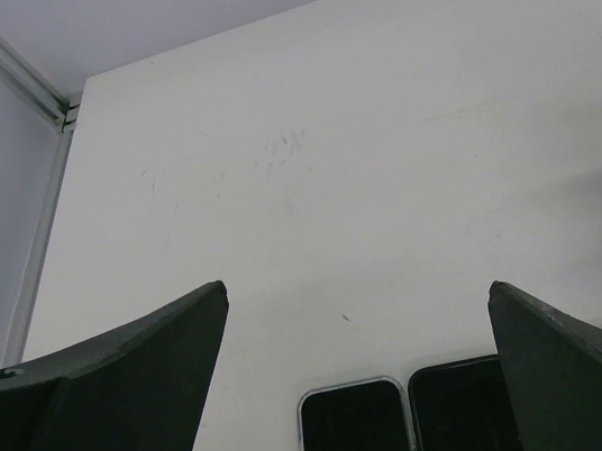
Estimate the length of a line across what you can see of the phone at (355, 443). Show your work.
Real size ≈ 7.1 cm
Edges: (301, 449), (408, 439)
Size in pixels = √((408 - 301)² + (449 - 439)²) = 107 px
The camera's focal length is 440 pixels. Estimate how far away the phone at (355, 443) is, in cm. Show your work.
Distance from the camera = focal length · real size / size in pixels = 440 · 7.1 / 107 = 29.2 cm
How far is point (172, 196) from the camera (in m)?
0.446
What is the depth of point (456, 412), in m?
0.276
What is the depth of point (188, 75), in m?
0.542
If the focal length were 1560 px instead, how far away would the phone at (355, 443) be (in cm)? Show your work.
Distance from the camera = focal length · real size / size in pixels = 1560 · 7.1 / 107 = 103.5 cm
